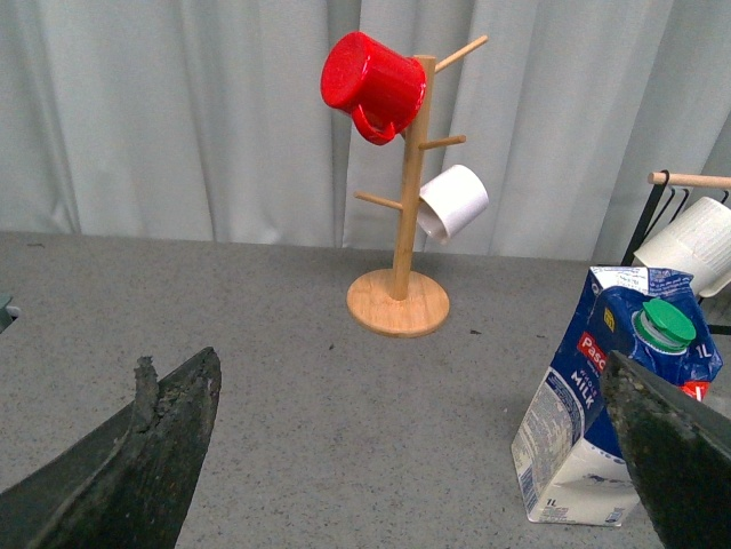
larger camera distance the milk or the wooden mug tree	the wooden mug tree
the red mug seen at (368, 79) measured width	0.092 m
farther from lens, the white mug seen at (454, 201) or the red mug seen at (368, 79)	the white mug
